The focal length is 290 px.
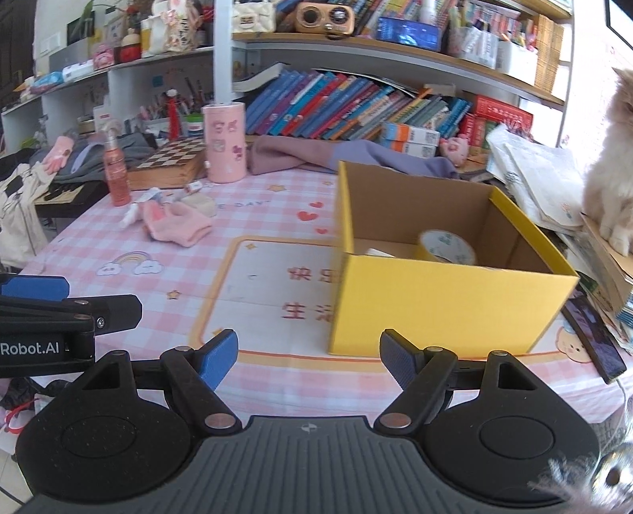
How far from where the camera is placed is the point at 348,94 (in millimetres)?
704

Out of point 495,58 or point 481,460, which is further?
point 495,58

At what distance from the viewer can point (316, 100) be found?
717mm

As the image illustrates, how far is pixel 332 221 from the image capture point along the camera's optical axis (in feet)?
1.596

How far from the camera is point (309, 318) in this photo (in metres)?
0.312

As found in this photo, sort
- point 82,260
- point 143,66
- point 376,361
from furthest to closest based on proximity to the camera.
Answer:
point 143,66 → point 82,260 → point 376,361

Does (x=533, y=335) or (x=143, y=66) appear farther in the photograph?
(x=143, y=66)

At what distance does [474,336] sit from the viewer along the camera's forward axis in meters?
0.251

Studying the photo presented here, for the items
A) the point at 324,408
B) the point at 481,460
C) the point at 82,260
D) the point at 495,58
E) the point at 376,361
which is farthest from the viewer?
the point at 495,58

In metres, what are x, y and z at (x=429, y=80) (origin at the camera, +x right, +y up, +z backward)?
(0.353, 0.545, -0.760)

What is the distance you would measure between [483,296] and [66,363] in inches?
10.87

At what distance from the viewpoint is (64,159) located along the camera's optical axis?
585 mm

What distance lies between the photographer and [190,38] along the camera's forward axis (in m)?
0.583

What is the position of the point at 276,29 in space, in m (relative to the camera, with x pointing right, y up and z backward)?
(-0.096, 0.577, -0.589)

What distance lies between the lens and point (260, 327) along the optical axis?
29.7cm

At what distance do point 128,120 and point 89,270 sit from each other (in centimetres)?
71.0

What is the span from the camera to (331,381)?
0.829 feet

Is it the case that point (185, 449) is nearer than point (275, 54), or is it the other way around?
point (185, 449)

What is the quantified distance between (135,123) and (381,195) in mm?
891

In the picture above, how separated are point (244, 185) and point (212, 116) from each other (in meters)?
0.158

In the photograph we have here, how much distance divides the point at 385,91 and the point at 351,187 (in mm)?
467

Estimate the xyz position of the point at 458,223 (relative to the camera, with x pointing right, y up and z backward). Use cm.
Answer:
(21.4, 5.1, -41.3)

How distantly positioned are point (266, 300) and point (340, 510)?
0.991 feet
